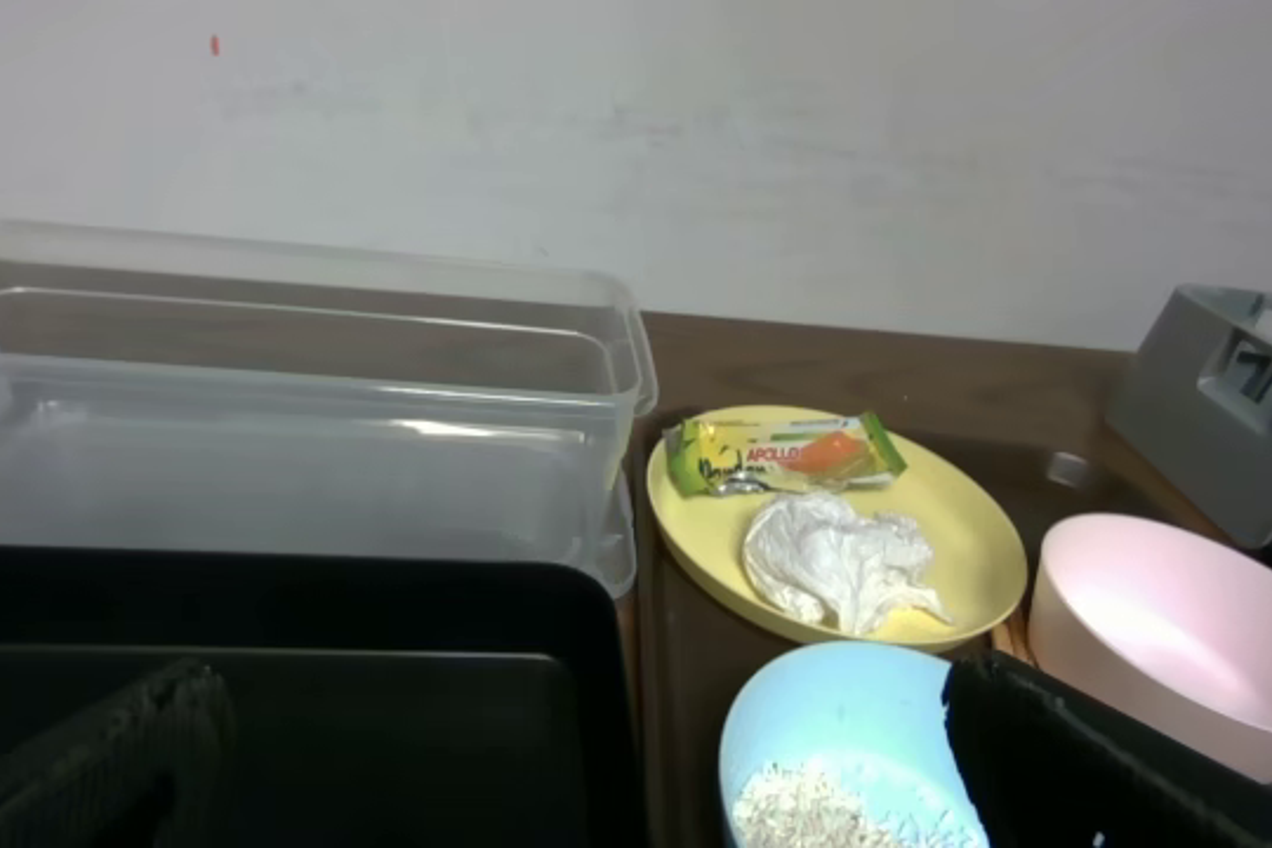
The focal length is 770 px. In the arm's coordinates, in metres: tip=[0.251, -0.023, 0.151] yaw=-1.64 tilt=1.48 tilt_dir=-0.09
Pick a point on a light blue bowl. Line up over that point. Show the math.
Light blue bowl: at (842, 705)
Where the gripper would land: below the image
Offset right in the image: about 0.118 m
Offset up in the image: about 0.125 m
Image right, in the arm's axes = (cos(yaw), sin(yaw)) = (cos(-1.64), sin(-1.64)) = (-0.069, -0.998)
Image up, in the arm's axes = (-sin(yaw), cos(yaw)) = (0.998, -0.069)
Move = offset right * image right + offset up * image up = 0.118 * (-0.069, -0.998) + 0.125 * (0.998, -0.069) = (0.117, -0.126) m
New position = tip + move = (0.251, -0.023) + (0.117, -0.126) = (0.368, -0.149) m
Distance to move = sqrt(0.117^2 + (-0.126)^2) = 0.172 m
Lined up before moving (within 0.02 m)? 0.172 >= 0.02, so no
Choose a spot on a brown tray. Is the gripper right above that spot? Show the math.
Brown tray: at (705, 648)
Where the gripper would land: below the image
Offset right in the image: about 0.075 m
Offset up in the image: about 0.163 m
Image right, in the arm's axes = (cos(yaw), sin(yaw)) = (cos(-1.64), sin(-1.64)) = (-0.069, -0.998)
Image up, in the arm's axes = (-sin(yaw), cos(yaw)) = (0.998, -0.069)
Move = offset right * image right + offset up * image up = 0.075 * (-0.069, -0.998) + 0.163 * (0.998, -0.069) = (0.157, -0.086) m
New position = tip + move = (0.251, -0.023) + (0.157, -0.086) = (0.408, -0.109) m
Distance to move = sqrt(0.157^2 + (-0.086)^2) = 0.179 m
Lined up (within 0.02 m)? 0.179 >= 0.02, so no
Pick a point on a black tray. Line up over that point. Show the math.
Black tray: at (422, 674)
Where the gripper would land: below the image
Offset right in the image: about -0.040 m
Offset up in the image: about 0.139 m
Image right, in the arm's axes = (cos(yaw), sin(yaw)) = (cos(-1.64), sin(-1.64)) = (-0.069, -0.998)
Image up, in the arm's axes = (-sin(yaw), cos(yaw)) = (0.998, -0.069)
Move = offset right * image right + offset up * image up = -0.040 * (-0.069, -0.998) + 0.139 * (0.998, -0.069) = (0.141, 0.030) m
New position = tip + move = (0.251, -0.023) + (0.141, 0.030) = (0.392, 0.007) m
Distance to move = sqrt(0.141^2 + 0.030^2) = 0.144 m
Lined up before moving (within 0.02 m)? 0.144 >= 0.02, so no
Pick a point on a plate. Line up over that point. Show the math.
Plate: at (978, 575)
Where the gripper would land: below the image
Offset right in the image: about 0.217 m
Offset up in the image: about 0.218 m
Image right, in the arm's axes = (cos(yaw), sin(yaw)) = (cos(-1.64), sin(-1.64)) = (-0.069, -0.998)
Image up, in the arm's axes = (-sin(yaw), cos(yaw)) = (0.998, -0.069)
Move = offset right * image right + offset up * image up = 0.217 * (-0.069, -0.998) + 0.218 * (0.998, -0.069) = (0.203, -0.232) m
New position = tip + move = (0.251, -0.023) + (0.203, -0.232) = (0.454, -0.255) m
Distance to move = sqrt(0.203^2 + (-0.232)^2) = 0.308 m
Lined up before moving (within 0.02 m)? 0.308 >= 0.02, so no
